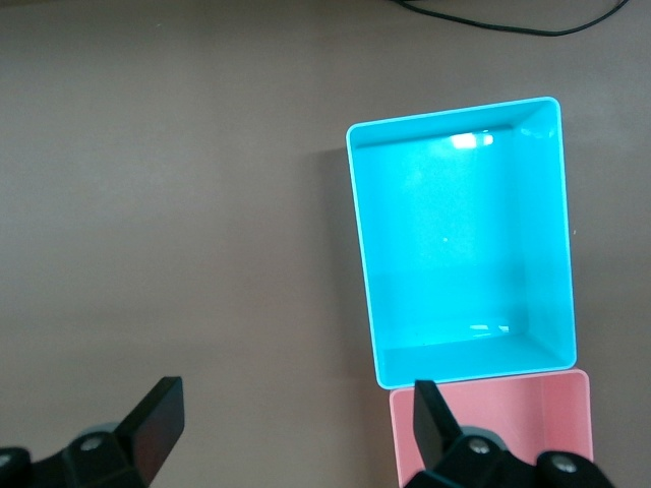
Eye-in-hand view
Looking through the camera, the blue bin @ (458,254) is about 22 inches away.
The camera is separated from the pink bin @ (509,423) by 23 inches.
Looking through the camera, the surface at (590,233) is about 22 inches away.
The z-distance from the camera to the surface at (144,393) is 24 inches.
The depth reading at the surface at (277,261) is 23 inches.
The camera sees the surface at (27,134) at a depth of 22 inches.
